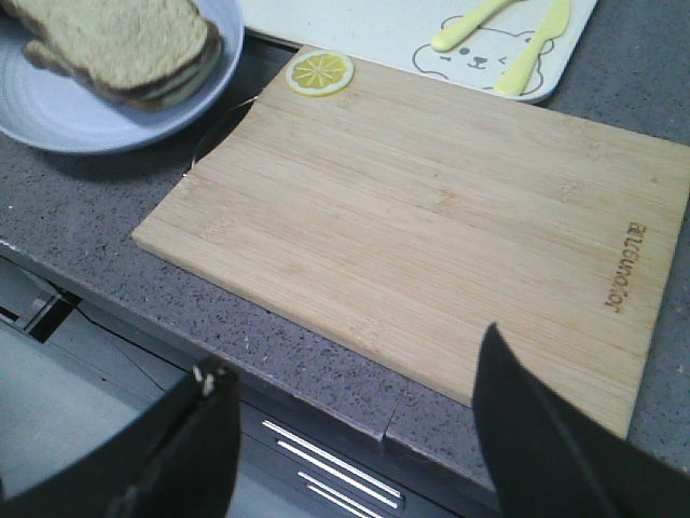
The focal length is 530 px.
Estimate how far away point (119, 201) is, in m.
0.414
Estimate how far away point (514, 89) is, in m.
0.438
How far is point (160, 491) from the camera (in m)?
0.075
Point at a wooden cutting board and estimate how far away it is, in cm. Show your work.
Location: (403, 210)
Opposite edges: (190, 172), (660, 297)
Apparent size = sqrt((660 - 190)^2 + (297 - 172)^2) = 486 px
Real size ≈ 32.5 cm
Depth = focal length * real size / apparent size = 530 * 32.5 / 486 = 35.4 cm
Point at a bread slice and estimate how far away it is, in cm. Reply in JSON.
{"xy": [137, 51], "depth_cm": 43.5}
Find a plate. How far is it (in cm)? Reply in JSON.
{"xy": [51, 113], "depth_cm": 47.4}
